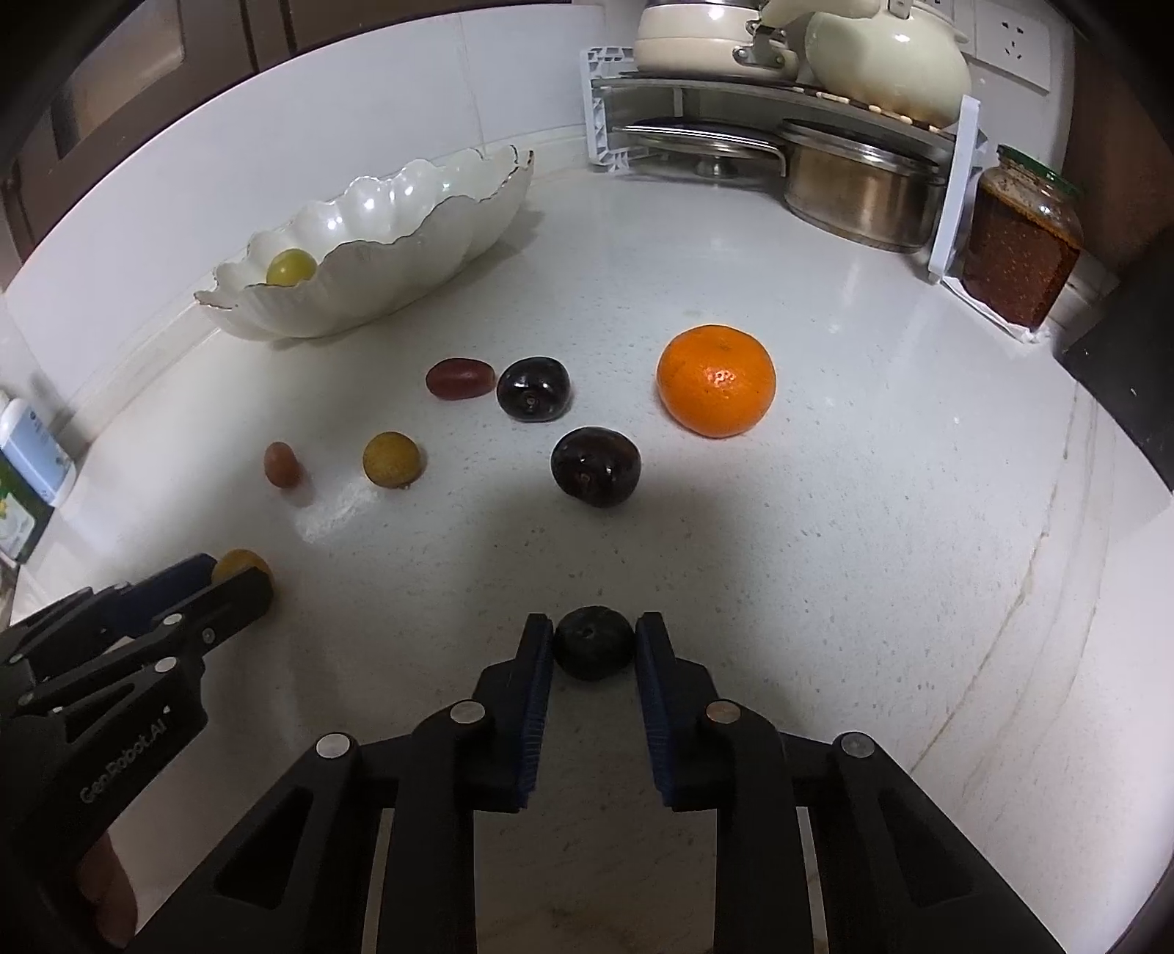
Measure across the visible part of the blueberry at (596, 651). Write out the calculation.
Real size ≈ 2.0 cm
Edge pixels: (578, 608), (607, 677)
Size in pixels = √((607 − 578)² + (677 − 608)²) = 75 px
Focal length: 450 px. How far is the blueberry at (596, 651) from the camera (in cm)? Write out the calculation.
Distance = focal length × real size ÷ size in pixels = 450 × 2.0 ÷ 75 = 12.0 cm
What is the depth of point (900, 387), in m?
0.184
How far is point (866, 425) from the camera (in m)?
0.170
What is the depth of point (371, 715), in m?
0.118
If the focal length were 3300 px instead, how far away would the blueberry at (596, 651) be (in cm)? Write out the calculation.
Distance = focal length × real size ÷ size in pixels = 3300 × 2.0 ÷ 75 = 88.0 cm
